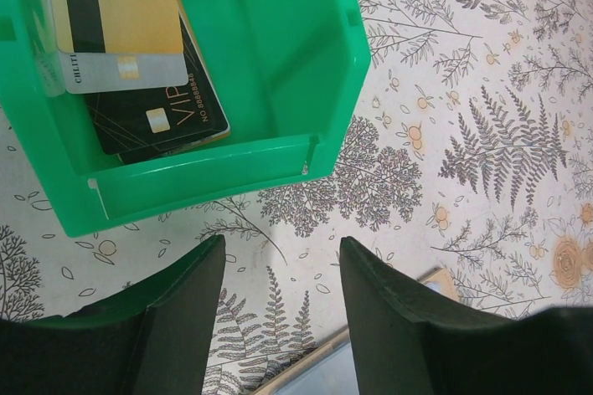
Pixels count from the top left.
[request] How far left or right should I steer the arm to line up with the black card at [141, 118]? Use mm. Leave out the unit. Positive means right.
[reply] -66
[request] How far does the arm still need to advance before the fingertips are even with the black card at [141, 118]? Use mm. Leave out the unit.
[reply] 55
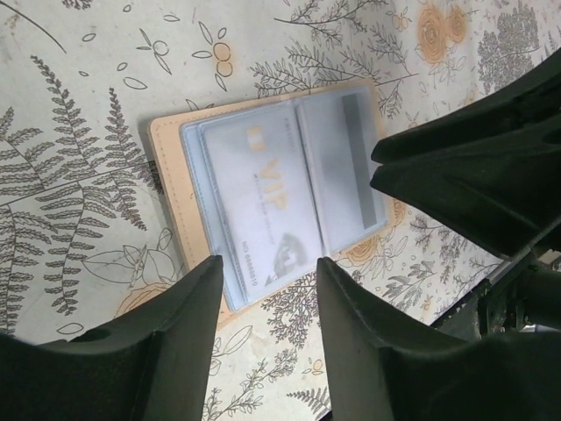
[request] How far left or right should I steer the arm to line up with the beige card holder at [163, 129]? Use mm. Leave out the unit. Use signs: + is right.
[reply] -48
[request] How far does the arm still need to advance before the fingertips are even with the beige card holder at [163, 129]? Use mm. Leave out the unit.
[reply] 55
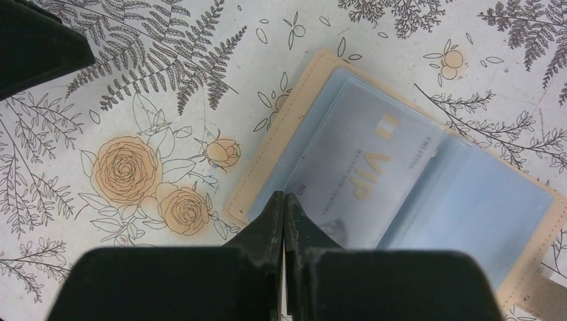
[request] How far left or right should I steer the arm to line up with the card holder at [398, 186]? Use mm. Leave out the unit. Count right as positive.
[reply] +61
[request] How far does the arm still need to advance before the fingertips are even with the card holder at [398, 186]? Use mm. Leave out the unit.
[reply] 7
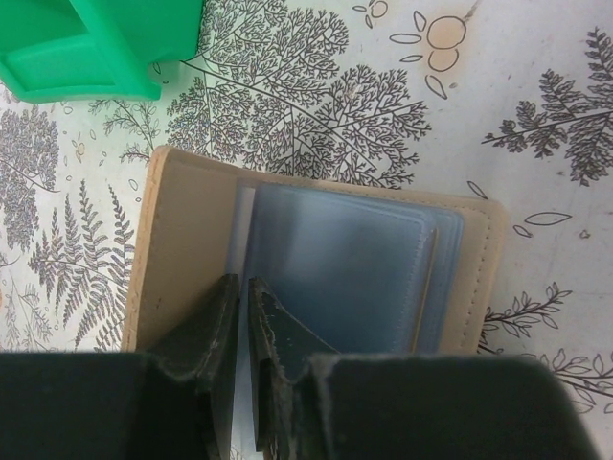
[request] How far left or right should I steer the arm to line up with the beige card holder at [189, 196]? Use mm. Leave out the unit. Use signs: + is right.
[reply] -12
